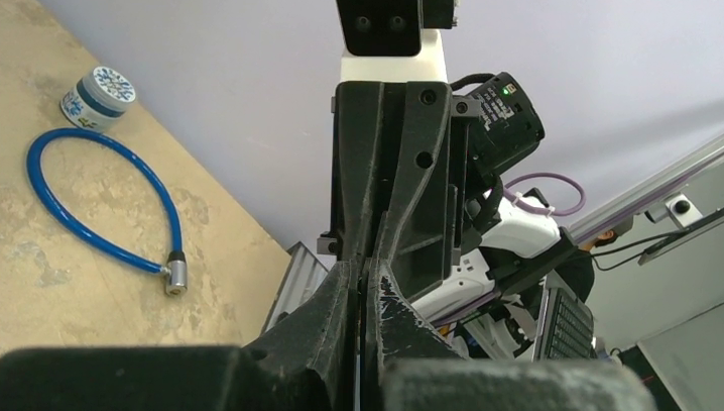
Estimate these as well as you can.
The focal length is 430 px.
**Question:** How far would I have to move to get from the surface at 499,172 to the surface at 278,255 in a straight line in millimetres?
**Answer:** Just about 575 mm.

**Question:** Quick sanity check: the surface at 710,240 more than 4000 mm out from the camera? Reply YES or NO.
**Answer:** NO.

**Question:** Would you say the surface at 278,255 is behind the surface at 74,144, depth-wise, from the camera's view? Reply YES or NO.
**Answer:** YES.

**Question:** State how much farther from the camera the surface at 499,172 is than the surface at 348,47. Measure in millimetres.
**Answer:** Depth difference is 82 mm.

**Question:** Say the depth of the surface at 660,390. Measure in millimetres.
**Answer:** It's roughly 2499 mm from the lens.

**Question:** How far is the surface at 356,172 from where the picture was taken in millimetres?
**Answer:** Somewhere near 197 mm.

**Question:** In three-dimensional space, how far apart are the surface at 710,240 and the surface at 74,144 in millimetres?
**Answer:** ~3118 mm

